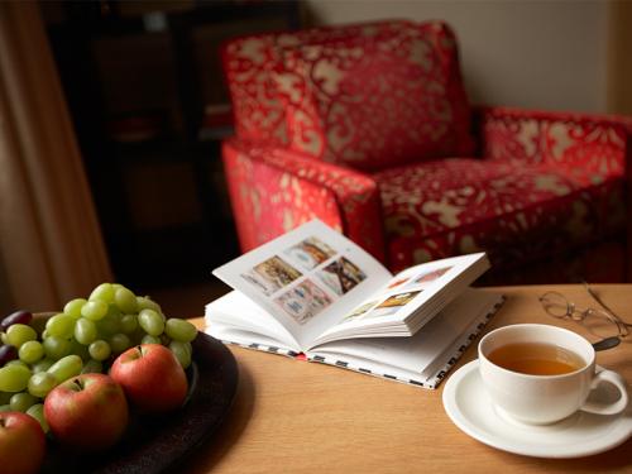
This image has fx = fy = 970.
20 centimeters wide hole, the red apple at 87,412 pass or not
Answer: Yep
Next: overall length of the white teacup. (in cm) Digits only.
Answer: 13.8
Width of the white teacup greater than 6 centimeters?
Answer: Yep
